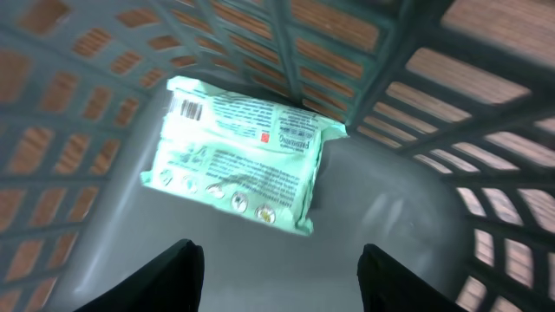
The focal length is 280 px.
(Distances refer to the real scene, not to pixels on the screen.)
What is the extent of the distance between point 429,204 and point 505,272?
5.2cm

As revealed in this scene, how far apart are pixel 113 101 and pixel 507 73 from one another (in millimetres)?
196

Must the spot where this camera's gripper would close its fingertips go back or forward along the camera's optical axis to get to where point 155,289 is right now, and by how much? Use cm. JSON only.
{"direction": "back", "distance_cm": 3.0}

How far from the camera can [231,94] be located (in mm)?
188

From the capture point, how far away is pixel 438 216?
0.584 feet

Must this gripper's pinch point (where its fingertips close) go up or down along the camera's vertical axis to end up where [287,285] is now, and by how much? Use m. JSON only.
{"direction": "down", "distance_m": 0.056}

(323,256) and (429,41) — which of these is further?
(323,256)

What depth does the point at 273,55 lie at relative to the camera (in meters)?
0.13

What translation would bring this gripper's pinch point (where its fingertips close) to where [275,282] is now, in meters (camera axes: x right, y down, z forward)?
(-0.001, 0.055, 0.102)

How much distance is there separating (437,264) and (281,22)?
0.17m

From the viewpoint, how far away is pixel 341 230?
191mm

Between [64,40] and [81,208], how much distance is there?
0.380ft

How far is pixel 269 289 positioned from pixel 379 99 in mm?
151

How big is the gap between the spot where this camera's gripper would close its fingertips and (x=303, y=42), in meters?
0.08

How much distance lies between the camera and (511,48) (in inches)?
2.40

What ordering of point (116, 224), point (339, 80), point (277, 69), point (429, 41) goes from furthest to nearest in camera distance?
point (116, 224), point (277, 69), point (339, 80), point (429, 41)

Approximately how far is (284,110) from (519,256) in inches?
5.47

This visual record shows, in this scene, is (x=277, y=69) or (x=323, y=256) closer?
(x=277, y=69)

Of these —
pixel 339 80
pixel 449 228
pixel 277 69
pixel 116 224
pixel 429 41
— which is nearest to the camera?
pixel 429 41

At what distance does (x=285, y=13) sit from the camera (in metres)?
0.09

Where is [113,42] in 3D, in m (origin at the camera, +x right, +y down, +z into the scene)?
(-0.089, -0.062, 0.151)

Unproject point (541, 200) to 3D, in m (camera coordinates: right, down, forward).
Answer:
(0.099, 0.016, 0.105)

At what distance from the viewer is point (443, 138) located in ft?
0.39

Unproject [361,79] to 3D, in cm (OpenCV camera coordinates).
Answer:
(3.2, -3.0, 10.8)

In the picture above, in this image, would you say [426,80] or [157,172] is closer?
[426,80]

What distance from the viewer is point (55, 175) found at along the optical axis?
0.546 feet

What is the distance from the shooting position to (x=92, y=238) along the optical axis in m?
0.21
